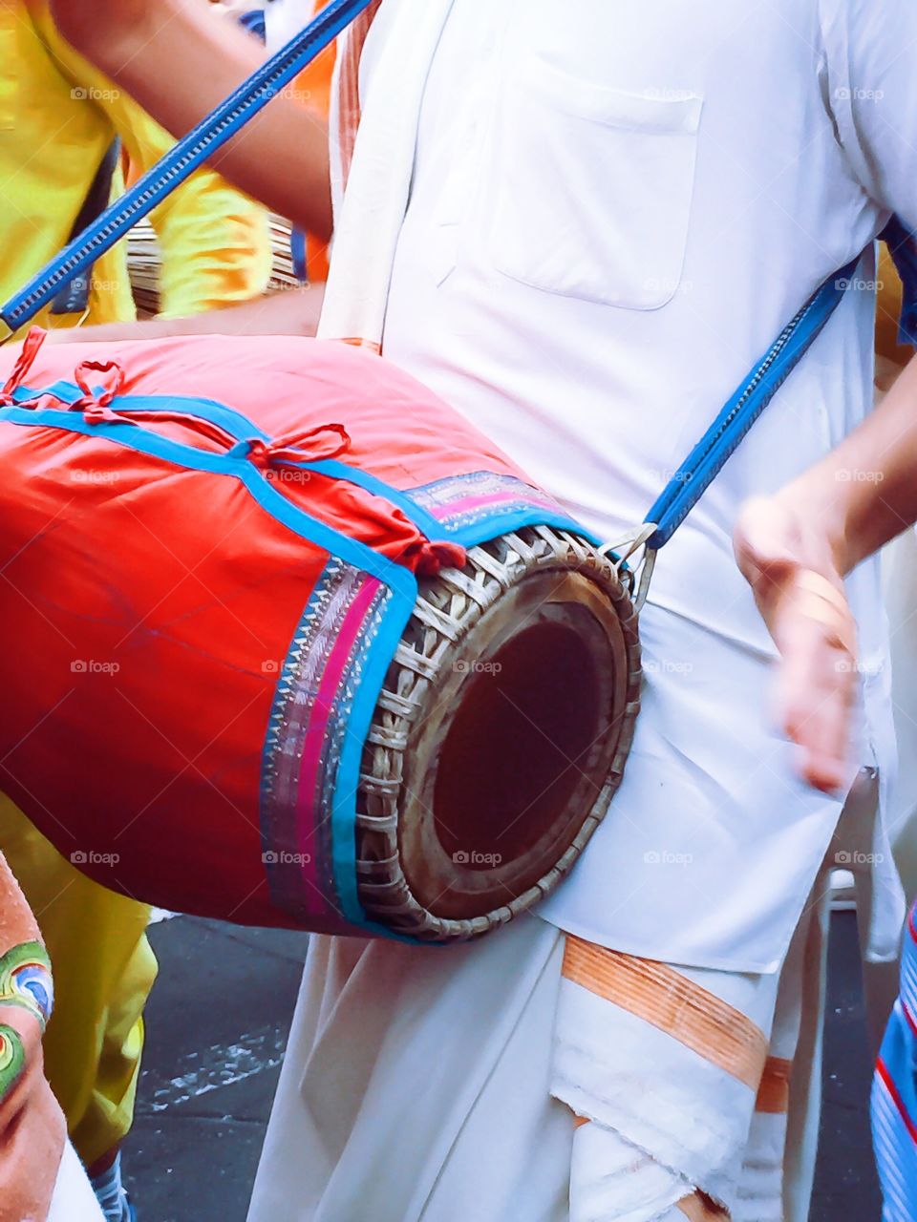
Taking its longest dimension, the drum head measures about 0.2m.
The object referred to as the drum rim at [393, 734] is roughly 0.2m long.
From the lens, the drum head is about 1.3m away.
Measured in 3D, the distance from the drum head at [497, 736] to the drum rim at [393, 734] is 0.1m.
